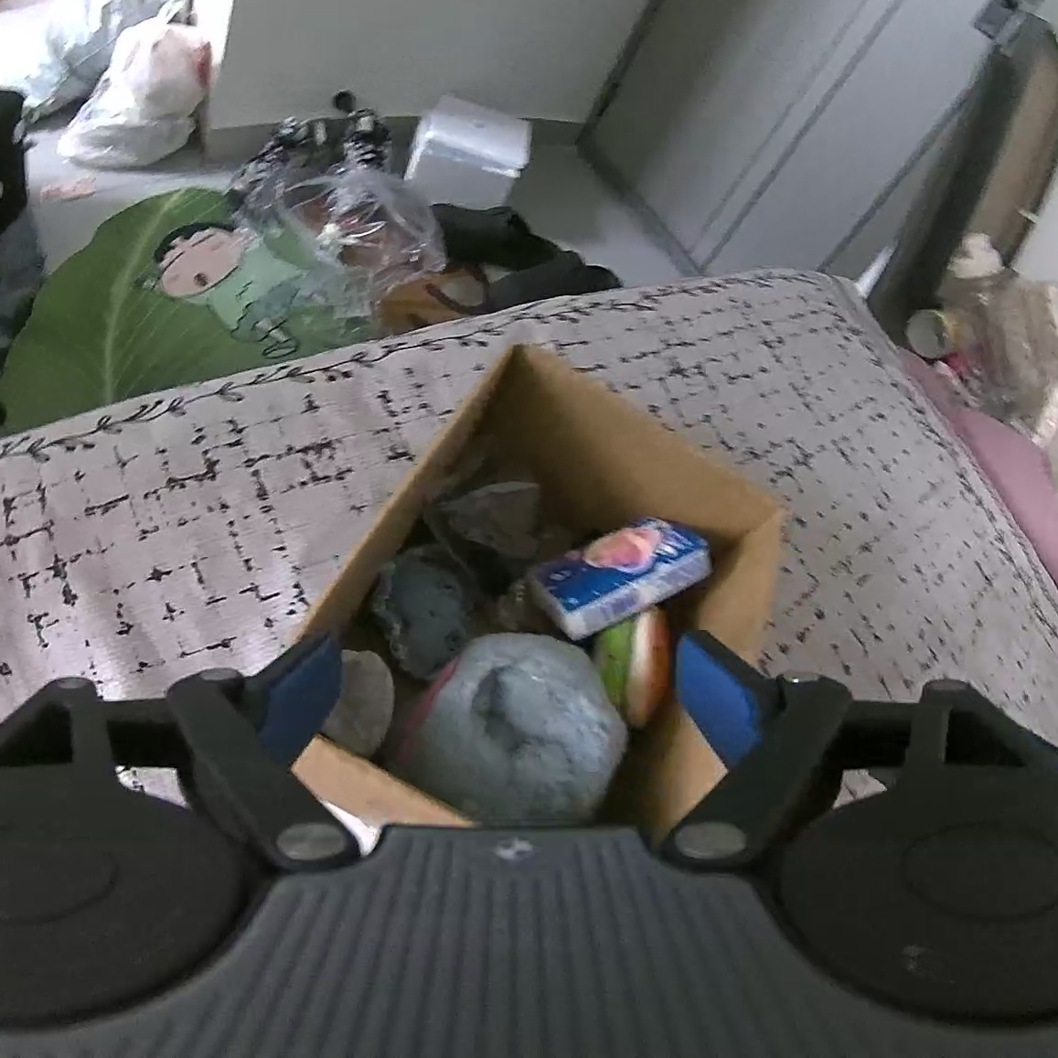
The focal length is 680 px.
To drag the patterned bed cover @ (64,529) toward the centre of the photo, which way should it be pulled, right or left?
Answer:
right
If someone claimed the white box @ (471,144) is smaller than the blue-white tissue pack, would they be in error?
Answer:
yes
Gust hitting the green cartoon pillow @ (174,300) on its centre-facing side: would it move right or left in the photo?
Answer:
left
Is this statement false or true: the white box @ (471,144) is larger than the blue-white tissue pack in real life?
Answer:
true
